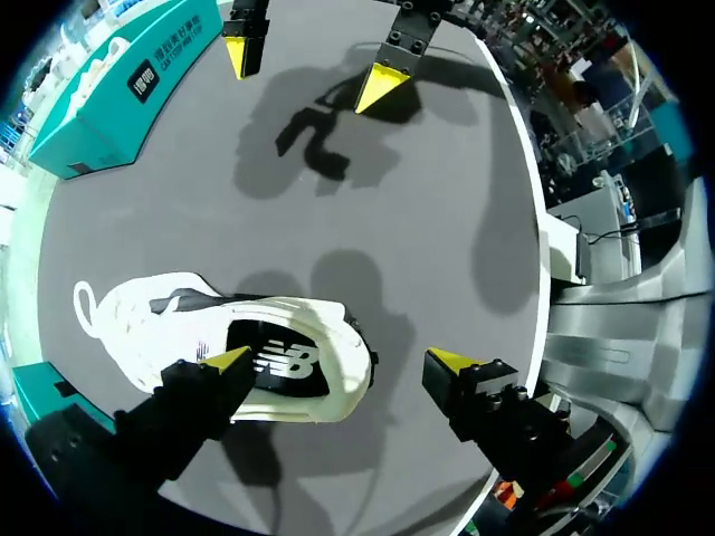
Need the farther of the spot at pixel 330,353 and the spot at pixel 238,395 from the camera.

The spot at pixel 330,353, I'd say.

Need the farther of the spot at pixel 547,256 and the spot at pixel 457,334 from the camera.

The spot at pixel 547,256, I'd say.

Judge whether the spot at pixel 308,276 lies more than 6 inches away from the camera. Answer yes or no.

yes

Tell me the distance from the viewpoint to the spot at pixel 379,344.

9.1 inches.

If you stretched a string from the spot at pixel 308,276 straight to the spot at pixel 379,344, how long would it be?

Looks like 3.9 inches.

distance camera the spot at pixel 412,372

It's about 9.1 inches away.

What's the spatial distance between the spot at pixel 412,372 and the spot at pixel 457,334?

Straight line: 2.6 inches.

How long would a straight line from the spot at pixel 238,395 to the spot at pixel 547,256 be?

Straight line: 17.0 inches.

